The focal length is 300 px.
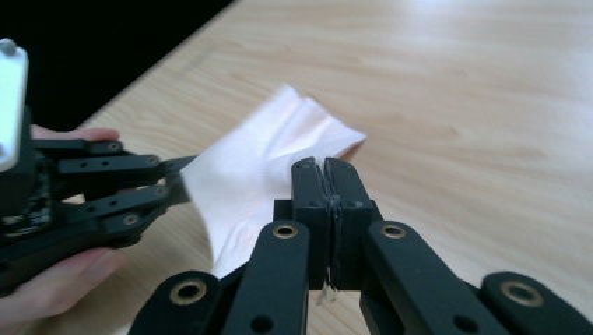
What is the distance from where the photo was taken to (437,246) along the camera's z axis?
16.9 centimetres

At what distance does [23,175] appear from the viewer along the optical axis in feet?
0.364

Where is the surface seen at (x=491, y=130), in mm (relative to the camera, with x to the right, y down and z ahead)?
(132, -25, 202)

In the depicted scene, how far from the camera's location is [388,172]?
8.24 inches

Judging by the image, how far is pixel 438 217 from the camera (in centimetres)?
17.9

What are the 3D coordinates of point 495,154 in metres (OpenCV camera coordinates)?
(0.127, -0.009, 0.191)

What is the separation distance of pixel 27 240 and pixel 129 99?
1.097ft

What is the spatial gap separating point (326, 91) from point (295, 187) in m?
0.214

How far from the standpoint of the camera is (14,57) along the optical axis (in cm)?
11.0

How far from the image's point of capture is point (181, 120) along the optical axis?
13.34 inches

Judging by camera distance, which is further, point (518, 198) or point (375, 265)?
point (518, 198)

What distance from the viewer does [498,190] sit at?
0.177 metres

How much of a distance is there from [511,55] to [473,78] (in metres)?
0.037

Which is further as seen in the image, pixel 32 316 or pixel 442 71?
pixel 442 71

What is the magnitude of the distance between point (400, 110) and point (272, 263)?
0.209 m

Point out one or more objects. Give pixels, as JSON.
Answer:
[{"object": "cloth", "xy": [252, 173]}]

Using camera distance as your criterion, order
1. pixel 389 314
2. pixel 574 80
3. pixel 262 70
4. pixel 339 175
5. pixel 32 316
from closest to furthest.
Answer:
pixel 389 314 < pixel 339 175 < pixel 32 316 < pixel 574 80 < pixel 262 70

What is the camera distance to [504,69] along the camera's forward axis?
0.759ft
